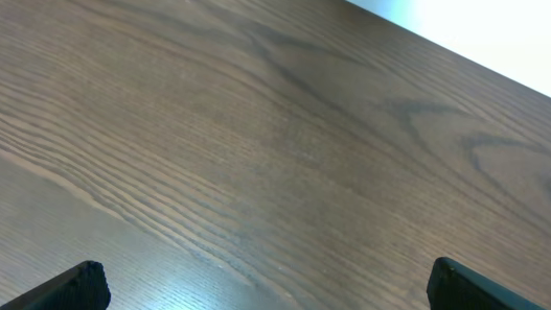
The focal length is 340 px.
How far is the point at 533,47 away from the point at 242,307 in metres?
0.42

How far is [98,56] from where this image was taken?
0.40 meters

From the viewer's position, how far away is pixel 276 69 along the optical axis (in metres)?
0.41

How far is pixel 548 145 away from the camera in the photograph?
0.42 metres

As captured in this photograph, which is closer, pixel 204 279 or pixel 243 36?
pixel 204 279

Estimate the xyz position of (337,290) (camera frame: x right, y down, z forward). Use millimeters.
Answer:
(67, 149, 372)

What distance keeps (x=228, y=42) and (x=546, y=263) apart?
44.9 cm

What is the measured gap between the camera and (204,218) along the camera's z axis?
375mm

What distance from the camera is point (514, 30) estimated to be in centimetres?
36.0

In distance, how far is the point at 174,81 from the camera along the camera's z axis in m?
0.40

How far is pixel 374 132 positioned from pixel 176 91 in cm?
24.0

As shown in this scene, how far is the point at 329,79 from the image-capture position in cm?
41.4

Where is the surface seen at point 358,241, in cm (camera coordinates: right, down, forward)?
(9.2, 9.7, 38.3)

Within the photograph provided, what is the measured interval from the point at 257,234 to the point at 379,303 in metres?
0.15

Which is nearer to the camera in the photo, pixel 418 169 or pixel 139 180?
pixel 139 180

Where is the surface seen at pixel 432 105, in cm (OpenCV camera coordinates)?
(18.9, -5.9, 41.8)

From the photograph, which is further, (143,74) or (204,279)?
(143,74)

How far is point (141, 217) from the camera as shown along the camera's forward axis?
370 millimetres

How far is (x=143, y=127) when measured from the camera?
0.39m

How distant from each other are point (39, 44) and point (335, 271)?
1.443ft

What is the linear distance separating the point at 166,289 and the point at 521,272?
39.6cm
